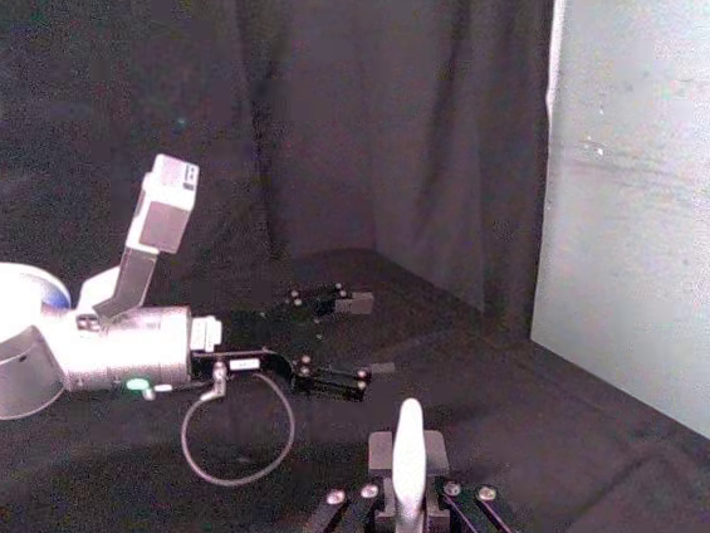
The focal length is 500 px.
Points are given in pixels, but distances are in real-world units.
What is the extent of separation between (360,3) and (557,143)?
0.406 meters

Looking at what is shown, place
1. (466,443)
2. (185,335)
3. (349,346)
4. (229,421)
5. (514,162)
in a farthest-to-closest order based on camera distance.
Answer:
1. (514,162)
2. (349,346)
3. (229,421)
4. (466,443)
5. (185,335)

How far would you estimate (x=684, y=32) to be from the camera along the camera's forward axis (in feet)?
2.091

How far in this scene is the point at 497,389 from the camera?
1.655 ft

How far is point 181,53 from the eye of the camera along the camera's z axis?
68.8 centimetres

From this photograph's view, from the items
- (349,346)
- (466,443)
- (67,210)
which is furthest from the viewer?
(67,210)

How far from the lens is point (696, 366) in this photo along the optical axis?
0.720 metres

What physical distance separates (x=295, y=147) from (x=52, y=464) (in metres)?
0.549

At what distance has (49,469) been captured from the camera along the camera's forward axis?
426mm

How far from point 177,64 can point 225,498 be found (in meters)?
0.572

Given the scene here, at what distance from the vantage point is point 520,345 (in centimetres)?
58.2

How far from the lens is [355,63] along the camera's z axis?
2.544 ft

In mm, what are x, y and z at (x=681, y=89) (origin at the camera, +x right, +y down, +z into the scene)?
(447, -242, 654)

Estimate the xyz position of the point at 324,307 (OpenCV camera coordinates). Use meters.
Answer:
(-0.026, 0.035, 0.428)

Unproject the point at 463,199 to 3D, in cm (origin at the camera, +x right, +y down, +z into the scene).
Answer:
(19.9, -12.4, 90.2)

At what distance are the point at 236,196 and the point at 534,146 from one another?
19.92 inches

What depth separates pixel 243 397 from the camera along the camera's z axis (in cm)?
50.6

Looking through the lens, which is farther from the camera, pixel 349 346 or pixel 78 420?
pixel 349 346

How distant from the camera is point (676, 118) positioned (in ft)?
2.195

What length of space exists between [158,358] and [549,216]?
754mm

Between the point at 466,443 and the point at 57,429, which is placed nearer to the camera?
the point at 466,443

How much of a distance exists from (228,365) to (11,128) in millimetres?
527

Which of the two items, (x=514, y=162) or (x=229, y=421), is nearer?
(x=229, y=421)
